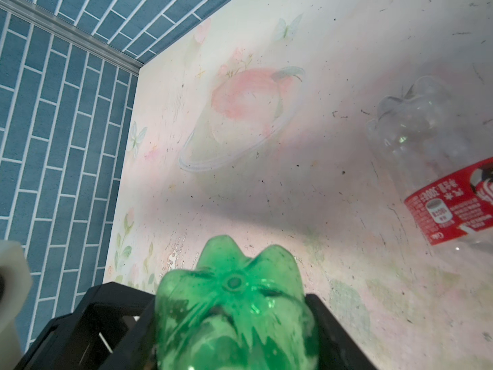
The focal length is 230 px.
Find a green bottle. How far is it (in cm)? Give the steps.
Pixel: (212, 307)
Edges: (155, 302), (304, 302)
Size in the image = 304 - 155 = 149 px
Physical size ≈ 5.0 cm
Distance = focal length * physical size / size in the image = 230 * 5.0 / 149 = 7.7 cm
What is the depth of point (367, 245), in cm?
21.0
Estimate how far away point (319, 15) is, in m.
0.286
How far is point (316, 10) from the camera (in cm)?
29.0
